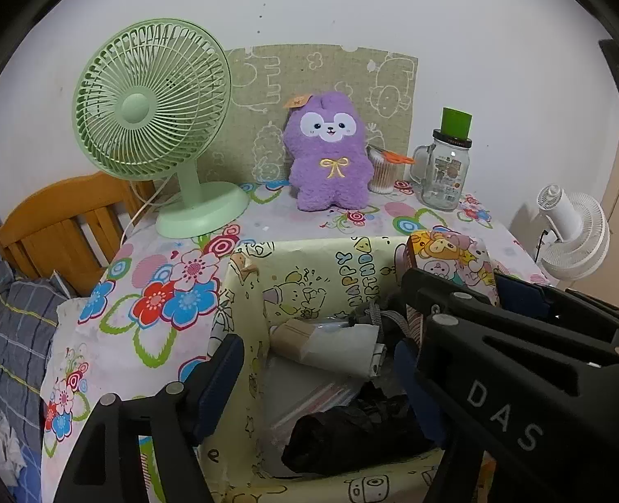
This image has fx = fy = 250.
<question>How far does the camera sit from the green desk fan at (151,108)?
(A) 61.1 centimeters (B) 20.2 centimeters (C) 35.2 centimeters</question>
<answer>(B) 20.2 centimeters</answer>
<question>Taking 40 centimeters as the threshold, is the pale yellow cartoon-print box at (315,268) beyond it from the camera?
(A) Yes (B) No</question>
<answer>(B) No</answer>
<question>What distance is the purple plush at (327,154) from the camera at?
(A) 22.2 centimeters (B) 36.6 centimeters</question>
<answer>(B) 36.6 centimeters</answer>
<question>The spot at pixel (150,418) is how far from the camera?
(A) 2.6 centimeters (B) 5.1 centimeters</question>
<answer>(B) 5.1 centimeters</answer>
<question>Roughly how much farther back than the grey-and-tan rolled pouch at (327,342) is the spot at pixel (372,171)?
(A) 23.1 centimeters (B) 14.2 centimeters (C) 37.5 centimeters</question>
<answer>(A) 23.1 centimeters</answer>
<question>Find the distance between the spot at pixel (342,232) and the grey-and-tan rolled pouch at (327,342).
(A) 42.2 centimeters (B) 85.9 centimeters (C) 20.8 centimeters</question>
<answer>(C) 20.8 centimeters</answer>
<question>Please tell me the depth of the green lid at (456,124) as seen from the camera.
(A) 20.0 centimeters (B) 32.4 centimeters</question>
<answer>(B) 32.4 centimeters</answer>
